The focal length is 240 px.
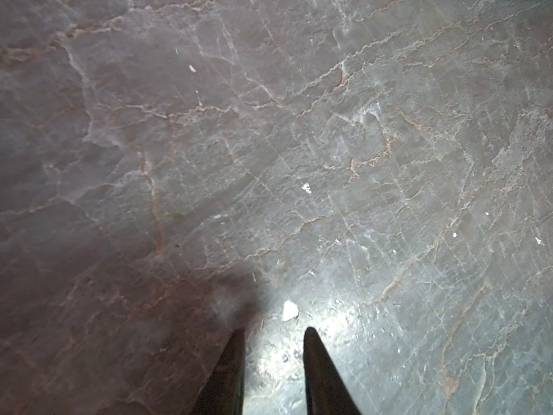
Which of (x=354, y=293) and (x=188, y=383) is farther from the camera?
(x=354, y=293)

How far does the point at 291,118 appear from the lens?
134mm

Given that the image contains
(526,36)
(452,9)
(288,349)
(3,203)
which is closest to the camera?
(3,203)

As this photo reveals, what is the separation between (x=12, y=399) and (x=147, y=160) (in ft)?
0.307

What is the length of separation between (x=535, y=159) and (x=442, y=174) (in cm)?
11.5

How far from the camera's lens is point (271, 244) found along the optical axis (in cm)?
12.4

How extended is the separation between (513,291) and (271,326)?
18.8cm

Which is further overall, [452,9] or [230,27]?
[452,9]

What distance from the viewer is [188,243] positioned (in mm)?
111

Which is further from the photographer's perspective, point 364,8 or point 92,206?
point 364,8

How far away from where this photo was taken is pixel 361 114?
0.496ft

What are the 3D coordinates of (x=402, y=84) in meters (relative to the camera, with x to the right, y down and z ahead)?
(0.085, -0.078, 0.165)

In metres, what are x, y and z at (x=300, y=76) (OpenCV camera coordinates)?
(0.014, -0.070, 0.139)

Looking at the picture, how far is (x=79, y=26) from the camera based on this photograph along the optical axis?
0.342 feet

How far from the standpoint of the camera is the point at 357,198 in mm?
144

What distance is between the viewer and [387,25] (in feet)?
0.544

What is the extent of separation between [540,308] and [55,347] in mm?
305

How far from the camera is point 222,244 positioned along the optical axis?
4.57 inches

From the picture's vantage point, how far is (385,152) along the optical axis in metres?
0.154

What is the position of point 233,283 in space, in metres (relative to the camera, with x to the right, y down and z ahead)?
(-0.020, 0.033, 0.116)

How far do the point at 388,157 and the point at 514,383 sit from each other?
0.568 feet

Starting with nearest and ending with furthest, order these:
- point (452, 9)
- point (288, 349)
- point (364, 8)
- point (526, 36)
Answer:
point (288, 349), point (364, 8), point (452, 9), point (526, 36)

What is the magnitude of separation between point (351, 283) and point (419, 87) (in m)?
0.136
